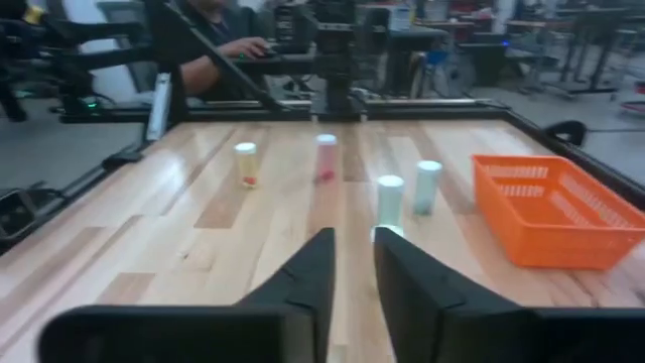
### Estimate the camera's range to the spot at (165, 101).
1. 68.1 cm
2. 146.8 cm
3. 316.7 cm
1

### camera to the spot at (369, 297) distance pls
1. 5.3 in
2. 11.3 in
2

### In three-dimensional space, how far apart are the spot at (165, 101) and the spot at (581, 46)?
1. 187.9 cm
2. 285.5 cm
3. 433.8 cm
3

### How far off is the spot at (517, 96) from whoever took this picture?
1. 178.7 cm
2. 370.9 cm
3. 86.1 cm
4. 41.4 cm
2

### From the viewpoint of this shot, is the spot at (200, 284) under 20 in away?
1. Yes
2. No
1

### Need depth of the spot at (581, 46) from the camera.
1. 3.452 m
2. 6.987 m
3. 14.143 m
1

